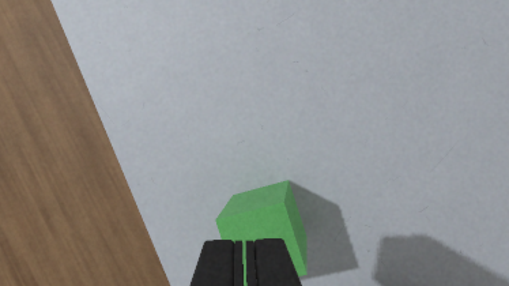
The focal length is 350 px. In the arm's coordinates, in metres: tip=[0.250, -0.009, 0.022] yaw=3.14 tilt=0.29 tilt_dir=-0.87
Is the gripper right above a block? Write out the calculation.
Block: pixel (266, 221)
Going straight down, the gripper lands at: (265, 214)
Gap right in the image ≈ 0.000 m
Gap up in the image ≈ -0.003 m
Image right, in the arm's axes = (cos(yaw), sin(yaw)) = (cos(3.14), sin(3.14)) = (-1.000, 0.002)
Image up, in the arm's axes = (-sin(yaw), cos(yaw)) = (-0.002, -1.000)
Move = gap right * image right + gap up * image up = 0.000 * (-1.000, 0.002) + (-0.003) * (-0.002, -1.000) = (0.000, 0.003) m
New position = tip + move = (0.250, -0.009) + (0.000, 0.003) = (0.250, -0.006) m
Distance to move = sqrt(0.000^2 + 0.003^2) = 0.003 m
Lined up (within 0.02 m)? 0.003 < 0.02, so yes
